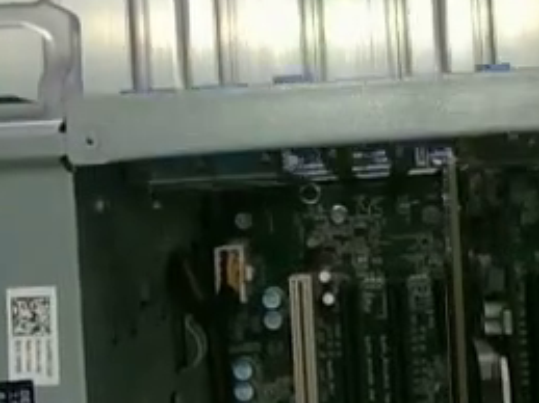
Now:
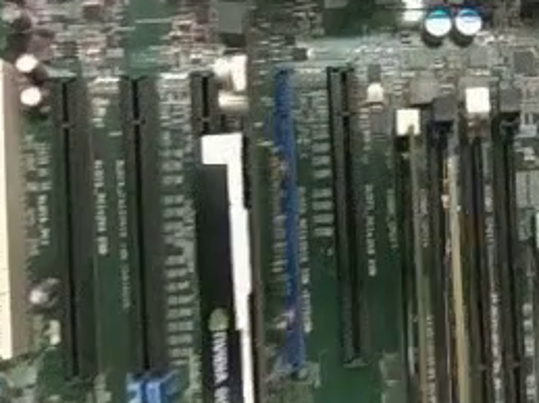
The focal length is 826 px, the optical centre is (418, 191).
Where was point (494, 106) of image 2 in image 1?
out of view
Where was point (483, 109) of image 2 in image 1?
out of view
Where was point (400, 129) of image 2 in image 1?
out of view
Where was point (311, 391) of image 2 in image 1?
out of view
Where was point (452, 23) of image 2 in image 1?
out of view
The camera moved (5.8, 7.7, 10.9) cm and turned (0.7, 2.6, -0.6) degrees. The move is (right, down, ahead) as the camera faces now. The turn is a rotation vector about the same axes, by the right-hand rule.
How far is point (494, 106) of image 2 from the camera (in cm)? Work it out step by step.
In image 1: out of view, so can't triangulate
Depth by eye ≈ 25.2 cm
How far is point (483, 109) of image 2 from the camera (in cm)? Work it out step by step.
In image 1: out of view, so can't triangulate
Depth by eye ≈ 24.1 cm
